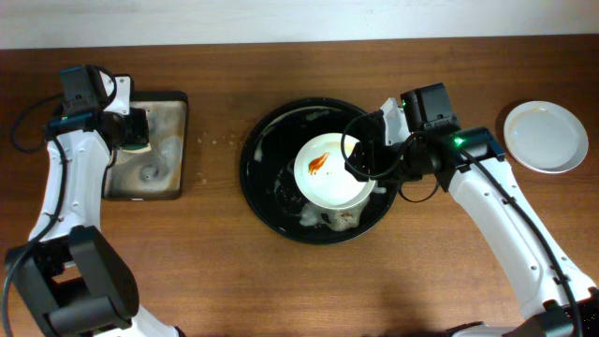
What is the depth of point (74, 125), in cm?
57.9
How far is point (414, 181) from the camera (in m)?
0.720
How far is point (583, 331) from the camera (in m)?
0.448
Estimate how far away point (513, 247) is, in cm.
45.2
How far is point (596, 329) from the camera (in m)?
0.440
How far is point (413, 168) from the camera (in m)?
0.642
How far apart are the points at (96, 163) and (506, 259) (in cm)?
51.2
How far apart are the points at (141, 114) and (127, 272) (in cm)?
35.2
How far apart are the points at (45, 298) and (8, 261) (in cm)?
5.2
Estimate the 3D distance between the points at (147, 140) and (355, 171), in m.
0.378
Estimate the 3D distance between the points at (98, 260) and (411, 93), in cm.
45.1
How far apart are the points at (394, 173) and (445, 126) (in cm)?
12.6
